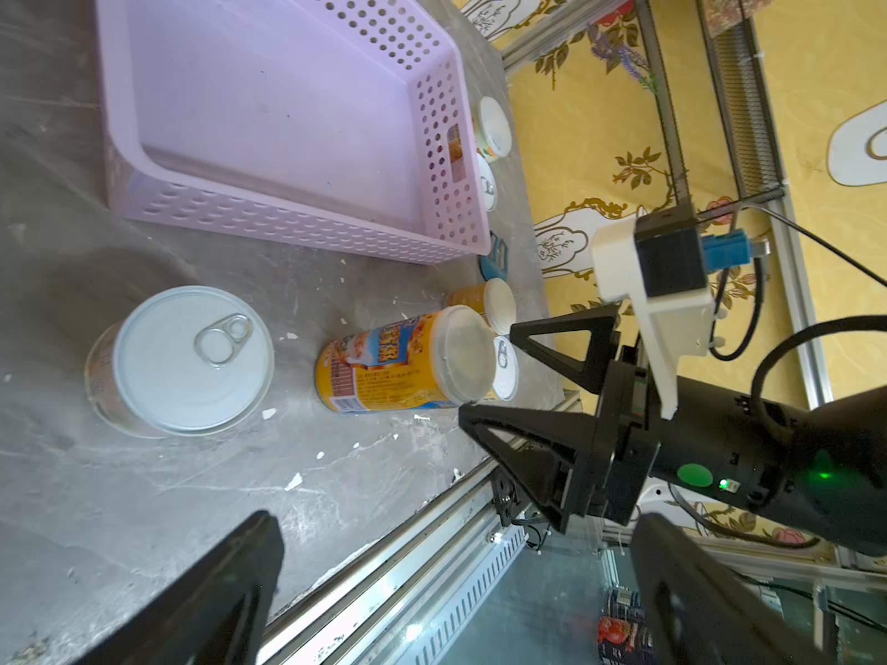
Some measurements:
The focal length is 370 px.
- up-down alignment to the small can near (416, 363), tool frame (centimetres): down 4.9
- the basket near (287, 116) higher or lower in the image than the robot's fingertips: higher
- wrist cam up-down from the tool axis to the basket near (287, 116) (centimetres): up 9.3
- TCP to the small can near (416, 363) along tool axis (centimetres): 15.1
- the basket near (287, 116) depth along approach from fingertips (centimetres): 31.9
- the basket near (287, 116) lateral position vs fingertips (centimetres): left 14.8
